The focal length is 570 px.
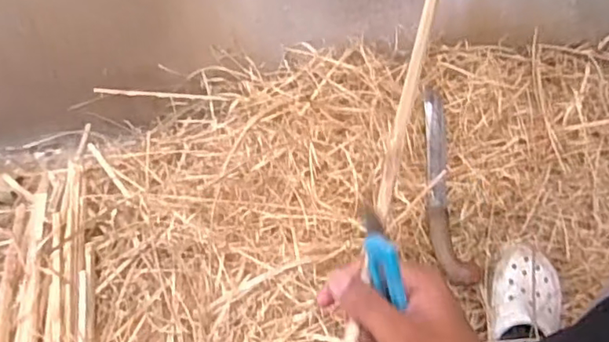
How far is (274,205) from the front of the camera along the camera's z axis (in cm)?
89.8

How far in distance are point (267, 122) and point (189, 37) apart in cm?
21.4

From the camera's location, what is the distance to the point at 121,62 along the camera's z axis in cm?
108.3

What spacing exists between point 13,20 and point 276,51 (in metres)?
0.46

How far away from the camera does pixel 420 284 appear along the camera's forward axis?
1.154 ft

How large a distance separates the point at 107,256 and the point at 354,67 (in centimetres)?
54.1

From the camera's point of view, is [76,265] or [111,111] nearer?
[76,265]

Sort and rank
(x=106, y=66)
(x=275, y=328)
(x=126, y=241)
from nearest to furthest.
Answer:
(x=275, y=328)
(x=126, y=241)
(x=106, y=66)

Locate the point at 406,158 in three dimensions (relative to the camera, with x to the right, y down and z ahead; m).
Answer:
(0.168, -0.020, 0.940)

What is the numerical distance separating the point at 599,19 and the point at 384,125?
19.55 inches

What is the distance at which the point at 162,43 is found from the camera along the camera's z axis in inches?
41.19

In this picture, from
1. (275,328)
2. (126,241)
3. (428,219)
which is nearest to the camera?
(275,328)

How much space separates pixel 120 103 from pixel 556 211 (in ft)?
2.73

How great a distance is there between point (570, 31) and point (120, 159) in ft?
2.94

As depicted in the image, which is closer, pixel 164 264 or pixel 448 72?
pixel 164 264

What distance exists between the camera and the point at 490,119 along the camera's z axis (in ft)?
3.28

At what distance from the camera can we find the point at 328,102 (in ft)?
3.36

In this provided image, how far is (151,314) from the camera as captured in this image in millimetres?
928

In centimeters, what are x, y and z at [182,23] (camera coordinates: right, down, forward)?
(-21.7, -26.1, 101.7)

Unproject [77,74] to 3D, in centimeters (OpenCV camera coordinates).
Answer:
(-43.6, -18.6, 110.0)

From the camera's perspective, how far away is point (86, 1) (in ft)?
3.21

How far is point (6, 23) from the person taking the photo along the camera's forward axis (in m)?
1.00

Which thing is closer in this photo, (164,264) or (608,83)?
(164,264)
